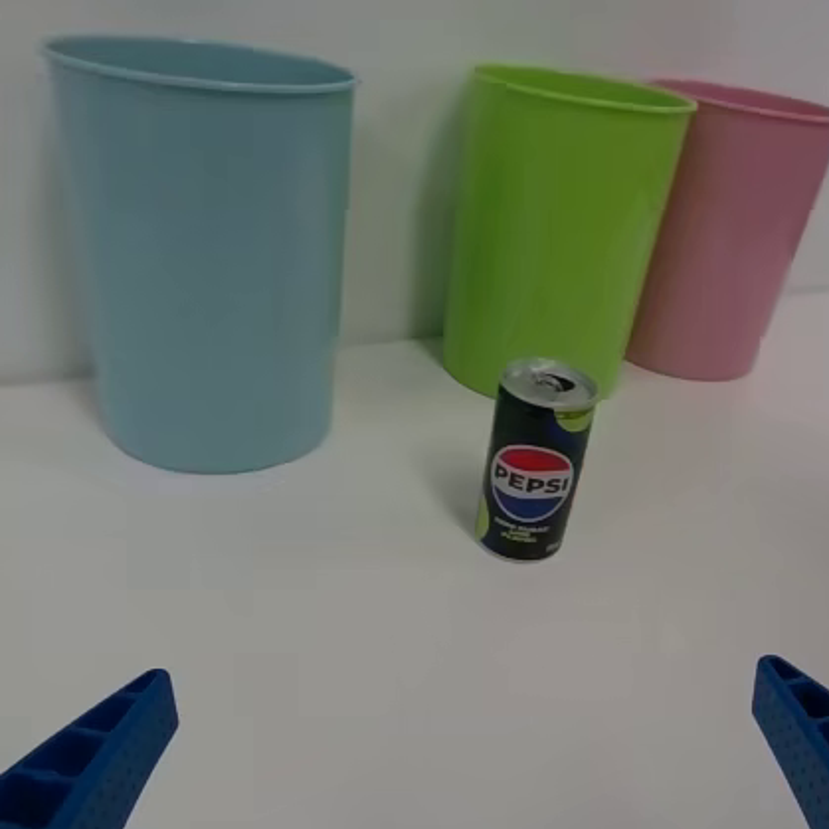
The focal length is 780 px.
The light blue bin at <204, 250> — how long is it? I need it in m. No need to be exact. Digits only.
0.27
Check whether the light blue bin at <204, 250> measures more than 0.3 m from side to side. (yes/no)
no
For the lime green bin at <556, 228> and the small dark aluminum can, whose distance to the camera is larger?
lime green bin
